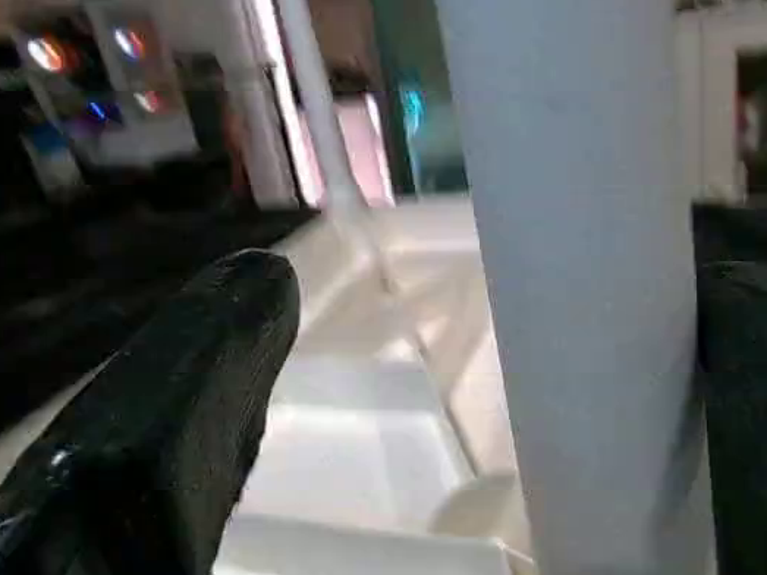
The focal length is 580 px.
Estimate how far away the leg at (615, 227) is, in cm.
9.3
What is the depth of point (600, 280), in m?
0.09
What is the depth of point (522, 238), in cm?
9.1
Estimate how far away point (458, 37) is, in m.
0.09
